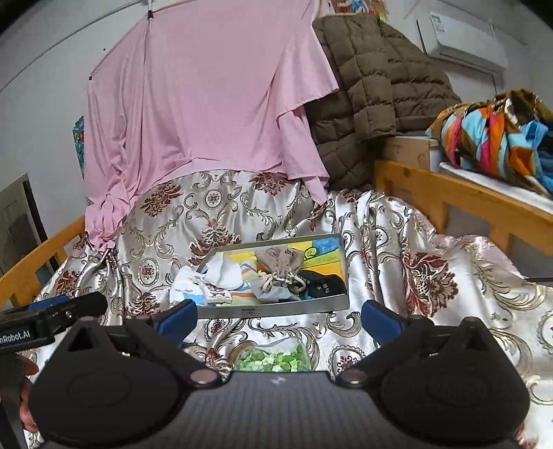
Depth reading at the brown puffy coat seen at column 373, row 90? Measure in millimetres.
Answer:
589
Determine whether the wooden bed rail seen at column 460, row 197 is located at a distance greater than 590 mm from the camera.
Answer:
no
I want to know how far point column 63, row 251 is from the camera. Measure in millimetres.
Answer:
672
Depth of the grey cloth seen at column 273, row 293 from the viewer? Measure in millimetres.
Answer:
446
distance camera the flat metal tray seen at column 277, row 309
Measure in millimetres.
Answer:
454
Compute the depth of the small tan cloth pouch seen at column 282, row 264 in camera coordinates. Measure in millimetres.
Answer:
471
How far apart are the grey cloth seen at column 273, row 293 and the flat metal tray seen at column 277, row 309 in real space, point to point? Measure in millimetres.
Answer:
34
